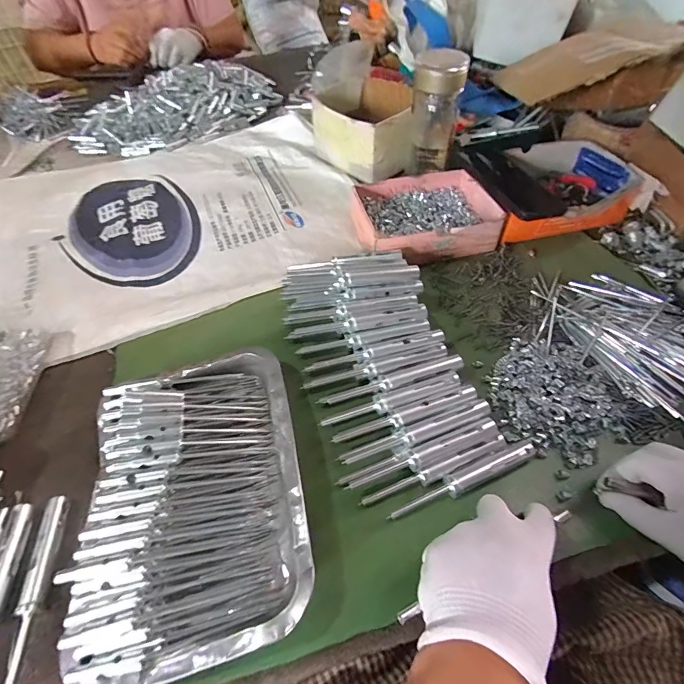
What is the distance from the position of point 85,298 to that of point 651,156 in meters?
0.762

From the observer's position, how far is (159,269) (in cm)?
53.3

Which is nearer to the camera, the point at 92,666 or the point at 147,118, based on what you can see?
the point at 92,666

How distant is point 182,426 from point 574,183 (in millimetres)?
598

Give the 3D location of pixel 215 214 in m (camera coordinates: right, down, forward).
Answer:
(-0.196, -0.197, 0.594)

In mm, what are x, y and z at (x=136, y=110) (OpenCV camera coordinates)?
(-409, -460, 765)

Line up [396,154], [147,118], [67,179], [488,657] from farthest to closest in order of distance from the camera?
[147,118] > [67,179] > [396,154] > [488,657]

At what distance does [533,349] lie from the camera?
42.9 cm

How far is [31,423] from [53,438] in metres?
0.033

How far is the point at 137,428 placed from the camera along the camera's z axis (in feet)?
1.101

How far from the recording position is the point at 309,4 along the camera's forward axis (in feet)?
7.250

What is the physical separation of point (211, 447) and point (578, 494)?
12.97 inches

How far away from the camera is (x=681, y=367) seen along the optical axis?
1.335ft

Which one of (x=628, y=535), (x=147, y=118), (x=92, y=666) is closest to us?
(x=92, y=666)

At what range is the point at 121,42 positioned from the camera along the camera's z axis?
2.810ft

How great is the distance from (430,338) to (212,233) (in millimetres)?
366

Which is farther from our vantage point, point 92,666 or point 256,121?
point 256,121

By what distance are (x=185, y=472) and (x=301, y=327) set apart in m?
0.195

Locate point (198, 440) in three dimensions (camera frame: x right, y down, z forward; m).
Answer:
(-0.129, 0.088, 0.346)

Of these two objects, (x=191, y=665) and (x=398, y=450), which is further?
(x=398, y=450)

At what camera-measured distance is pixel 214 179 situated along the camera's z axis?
0.643 m

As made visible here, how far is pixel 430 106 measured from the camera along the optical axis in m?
0.506

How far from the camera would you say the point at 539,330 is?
442 mm
